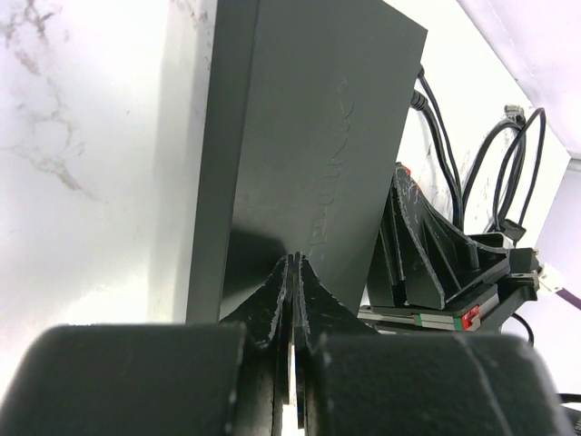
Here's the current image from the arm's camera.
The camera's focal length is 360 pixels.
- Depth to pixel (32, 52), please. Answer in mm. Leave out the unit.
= 95
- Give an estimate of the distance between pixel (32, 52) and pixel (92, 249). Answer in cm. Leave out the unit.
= 6.1
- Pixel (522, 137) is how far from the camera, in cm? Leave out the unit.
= 38.3
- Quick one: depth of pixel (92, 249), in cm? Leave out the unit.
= 12.1
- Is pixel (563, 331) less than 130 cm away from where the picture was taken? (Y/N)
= Y
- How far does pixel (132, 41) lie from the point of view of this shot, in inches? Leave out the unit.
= 4.3
